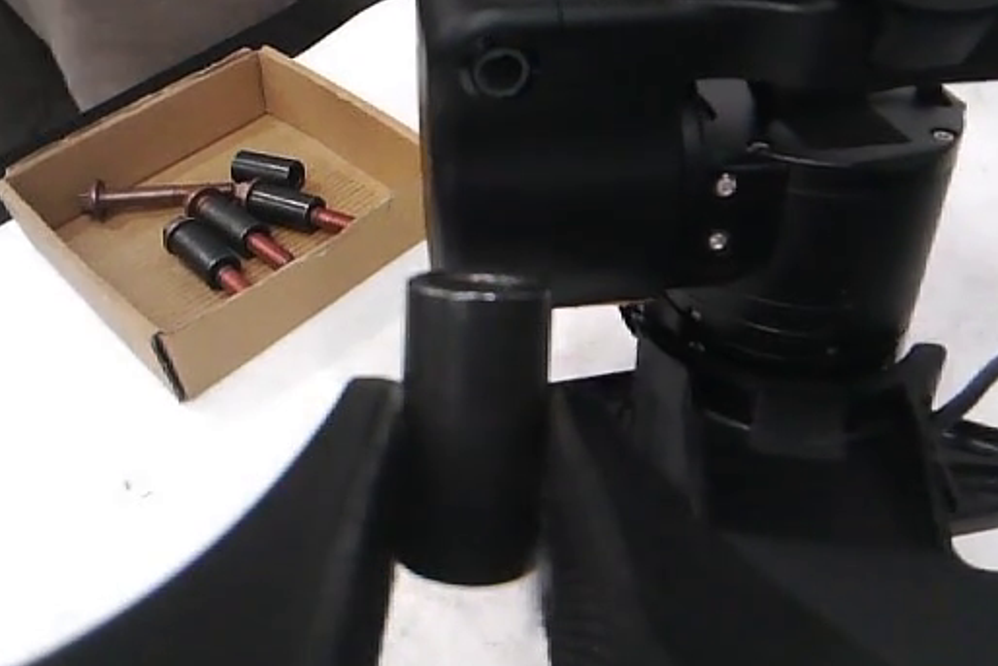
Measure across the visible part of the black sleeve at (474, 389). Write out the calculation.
Real span ~ 3.4 cm
Edges: (458, 583), (484, 275)
Span in pixels = sqrt((484 - 458)**2 + (583 - 275)**2) = 309 px
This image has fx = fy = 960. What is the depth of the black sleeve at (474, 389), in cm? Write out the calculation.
Depth = focal length * real span / span in pixels = 960 * 3.4 / 309 = 10.6 cm
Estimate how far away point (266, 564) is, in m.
0.076
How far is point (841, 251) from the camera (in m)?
0.170
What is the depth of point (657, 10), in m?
0.150
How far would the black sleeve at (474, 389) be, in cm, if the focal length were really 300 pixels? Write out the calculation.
Depth = focal length * real span / span in pixels = 300 * 3.4 / 309 = 3.3 cm
